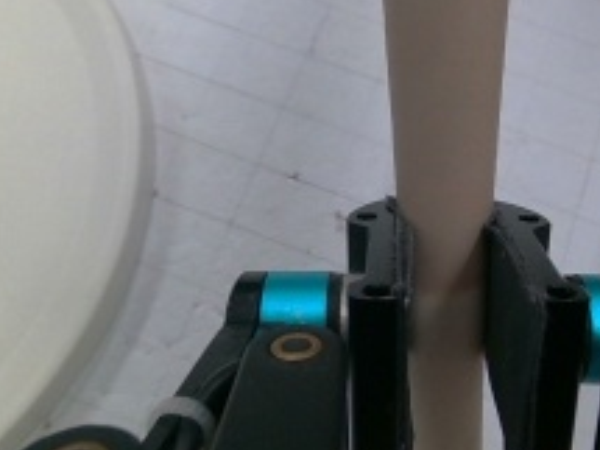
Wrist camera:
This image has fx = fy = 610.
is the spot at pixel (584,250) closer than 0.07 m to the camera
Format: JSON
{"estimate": false}

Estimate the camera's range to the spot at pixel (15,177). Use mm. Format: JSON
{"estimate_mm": 175}

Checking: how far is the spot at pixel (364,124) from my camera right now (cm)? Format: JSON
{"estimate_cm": 18.6}

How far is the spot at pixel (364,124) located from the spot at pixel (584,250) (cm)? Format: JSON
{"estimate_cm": 7.7}

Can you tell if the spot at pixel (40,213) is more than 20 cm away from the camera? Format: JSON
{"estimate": false}

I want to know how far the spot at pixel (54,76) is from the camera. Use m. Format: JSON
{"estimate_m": 0.183}

